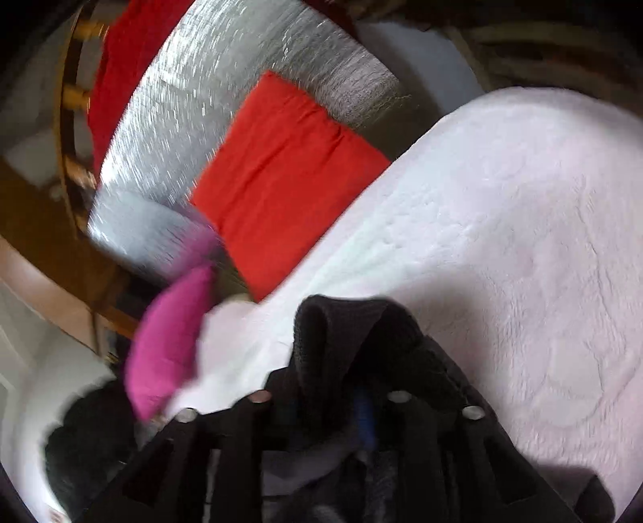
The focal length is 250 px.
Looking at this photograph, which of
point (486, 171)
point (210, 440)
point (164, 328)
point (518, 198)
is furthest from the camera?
point (164, 328)

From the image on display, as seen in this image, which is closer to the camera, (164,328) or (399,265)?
(399,265)

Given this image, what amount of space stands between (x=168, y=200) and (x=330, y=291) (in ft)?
1.86

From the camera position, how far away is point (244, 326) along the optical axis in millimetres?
418

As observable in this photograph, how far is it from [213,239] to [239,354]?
0.42 metres

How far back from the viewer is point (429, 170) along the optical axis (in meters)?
0.24

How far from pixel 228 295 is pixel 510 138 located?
2.054 feet

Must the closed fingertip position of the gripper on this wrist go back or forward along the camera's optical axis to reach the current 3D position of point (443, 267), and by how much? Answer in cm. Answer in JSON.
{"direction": "forward", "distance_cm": 4.4}

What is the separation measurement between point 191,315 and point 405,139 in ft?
2.03

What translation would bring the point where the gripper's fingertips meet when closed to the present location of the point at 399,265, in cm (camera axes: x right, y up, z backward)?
(6.4, 5.2, -8.5)

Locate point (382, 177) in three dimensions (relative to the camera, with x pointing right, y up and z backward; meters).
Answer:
(0.081, 0.150, -0.324)

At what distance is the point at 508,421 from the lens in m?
0.09

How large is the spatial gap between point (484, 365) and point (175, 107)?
2.293 feet

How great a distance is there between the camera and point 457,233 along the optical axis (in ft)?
0.58

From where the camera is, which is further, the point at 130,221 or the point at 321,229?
the point at 130,221

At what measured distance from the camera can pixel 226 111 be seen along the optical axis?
1.424 feet

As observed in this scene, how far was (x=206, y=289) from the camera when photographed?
1.852ft

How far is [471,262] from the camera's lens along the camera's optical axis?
0.507 ft

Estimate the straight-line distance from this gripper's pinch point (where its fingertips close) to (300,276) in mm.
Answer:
248

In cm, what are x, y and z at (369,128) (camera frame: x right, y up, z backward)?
(9.6, 34.3, -46.9)

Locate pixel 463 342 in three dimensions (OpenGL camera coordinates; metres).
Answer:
(0.085, -0.037, -0.133)

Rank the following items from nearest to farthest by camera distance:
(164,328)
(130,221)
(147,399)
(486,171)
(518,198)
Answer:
(518,198), (486,171), (147,399), (164,328), (130,221)

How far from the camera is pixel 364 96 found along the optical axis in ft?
1.39

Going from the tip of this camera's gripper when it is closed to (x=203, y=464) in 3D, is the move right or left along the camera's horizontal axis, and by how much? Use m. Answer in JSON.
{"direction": "left", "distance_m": 0.041}

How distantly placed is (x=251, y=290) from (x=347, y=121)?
419 millimetres

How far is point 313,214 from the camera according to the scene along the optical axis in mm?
381
